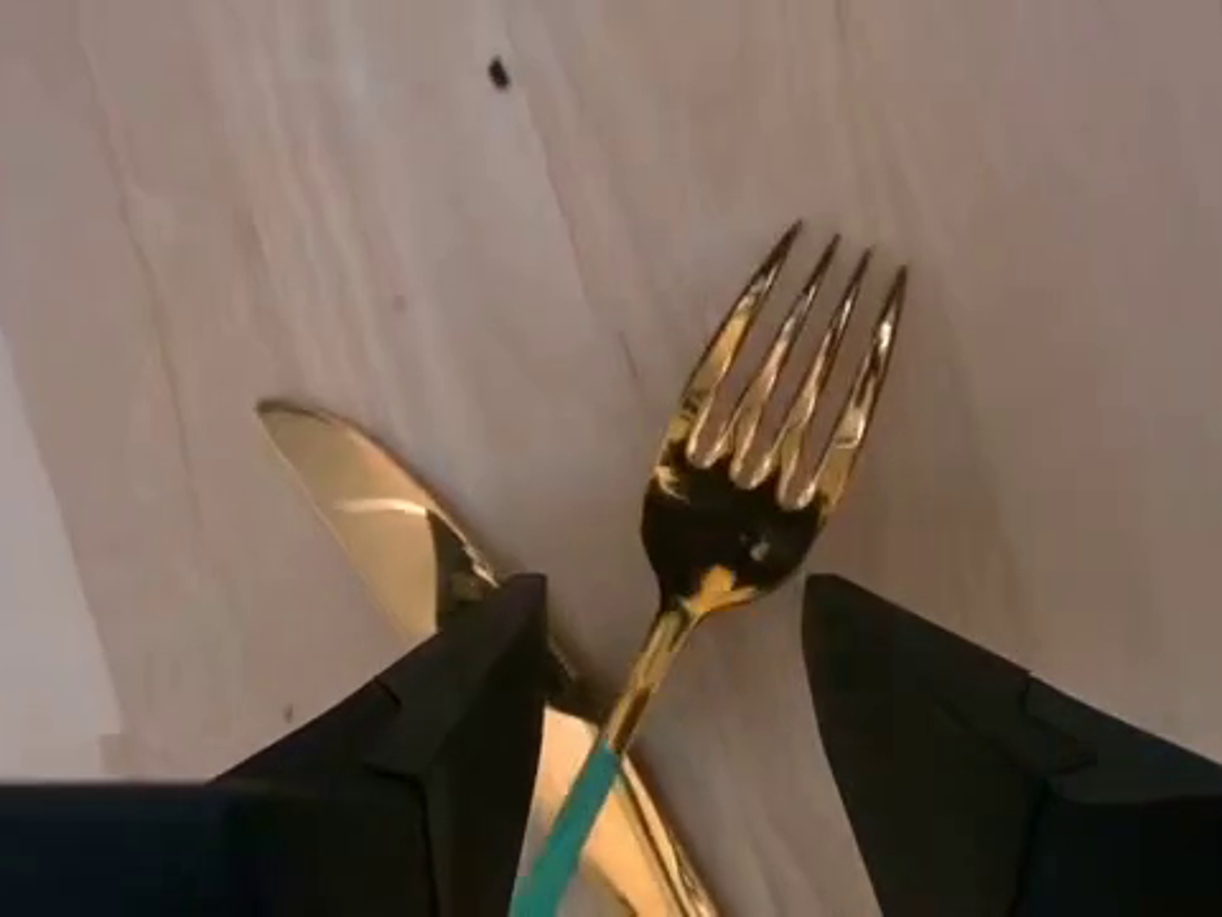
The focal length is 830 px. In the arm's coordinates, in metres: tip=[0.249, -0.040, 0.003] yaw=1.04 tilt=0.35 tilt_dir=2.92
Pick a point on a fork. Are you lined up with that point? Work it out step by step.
Fork: at (726, 528)
Where the gripper would land: (692, 604)
Gap right in the image ≈ 0.004 m
Gap up in the image ≈ 0.011 m
Image right, in the arm's axes = (cos(yaw), sin(yaw)) = (cos(1.04), sin(1.04)) = (0.506, 0.862)
Image up, in the arm's axes = (-sin(yaw), cos(yaw)) = (-0.862, 0.506)
Move = gap right · image right + gap up · image up = 0.004 · (0.506, 0.862) + 0.011 · (-0.862, 0.506) = (-0.007, 0.009) m
Target = tip + move = (0.249, -0.040) + (-0.007, 0.009) = (0.242, -0.031) m
Length of the move = √((-0.007)² + 0.009²) = 0.011 m
Lined up (within 0.02 m)? 0.011 < 0.02, so yes
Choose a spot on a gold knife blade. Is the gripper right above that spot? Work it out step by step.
Gold knife blade: at (378, 500)
Where the gripper would land: (692, 604)
Gap right in the image ≈ -0.048 m
Gap up in the image ≈ 0.014 m
Image right, in the arm's axes = (cos(yaw), sin(yaw)) = (cos(1.04), sin(1.04)) = (0.506, 0.862)
Image up, in the arm's axes = (-sin(yaw), cos(yaw)) = (-0.862, 0.506)
Move = gap right · image right + gap up · image up = -0.048 · (0.506, 0.862) + 0.014 · (-0.862, 0.506) = (-0.036, -0.034) m
Target = tip + move = (0.249, -0.040) + (-0.036, -0.034) = (0.213, -0.074) m
Length of the move = √((-0.036)² + (-0.034)²) = 0.050 m
Lined up (within 0.02 m)? 0.050 ≥ 0.02, so no
